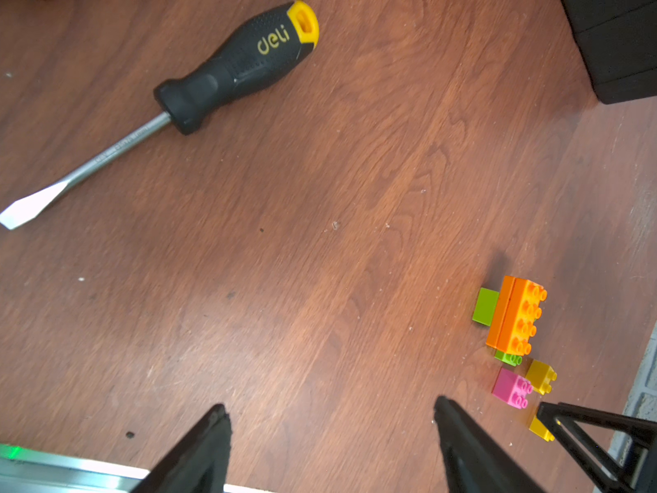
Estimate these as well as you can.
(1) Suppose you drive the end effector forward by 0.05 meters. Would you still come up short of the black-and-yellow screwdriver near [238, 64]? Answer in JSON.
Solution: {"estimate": true}
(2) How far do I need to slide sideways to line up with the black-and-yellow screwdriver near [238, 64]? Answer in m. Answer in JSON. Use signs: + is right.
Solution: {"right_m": -0.047}
